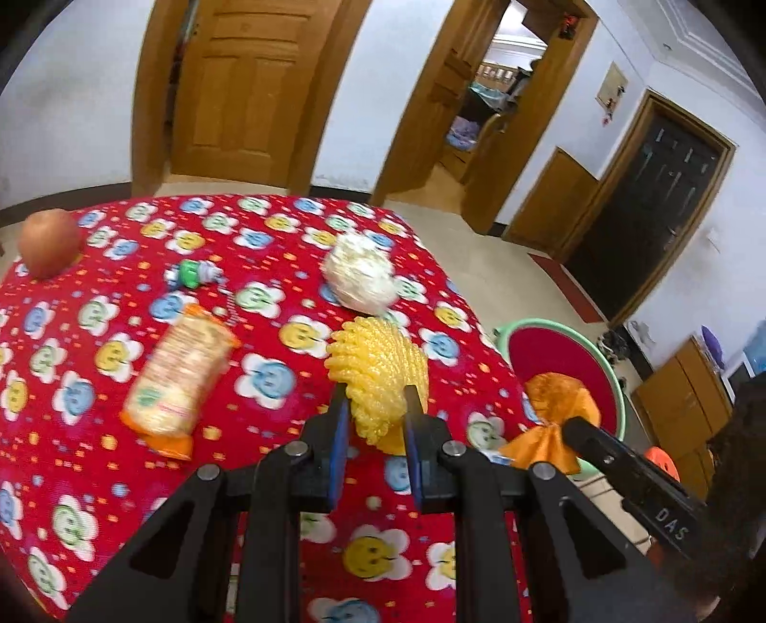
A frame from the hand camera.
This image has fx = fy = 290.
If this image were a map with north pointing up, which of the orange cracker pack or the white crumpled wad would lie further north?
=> The white crumpled wad
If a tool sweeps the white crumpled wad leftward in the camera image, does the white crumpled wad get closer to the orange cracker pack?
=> Yes
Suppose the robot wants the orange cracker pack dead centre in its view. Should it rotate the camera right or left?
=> Left
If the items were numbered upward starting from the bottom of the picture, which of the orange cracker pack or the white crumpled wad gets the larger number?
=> The white crumpled wad
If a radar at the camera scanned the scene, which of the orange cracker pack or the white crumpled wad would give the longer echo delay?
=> The white crumpled wad
